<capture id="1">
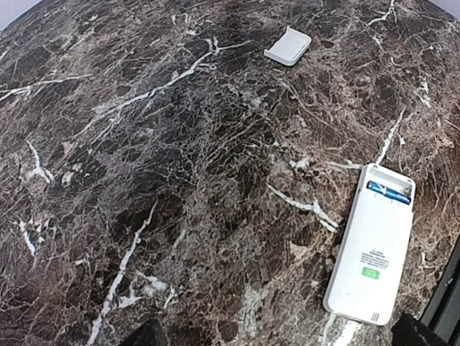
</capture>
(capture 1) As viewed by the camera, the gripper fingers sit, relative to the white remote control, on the left.
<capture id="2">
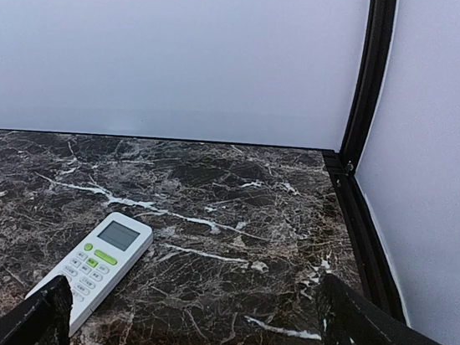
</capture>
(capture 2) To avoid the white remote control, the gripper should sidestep right.
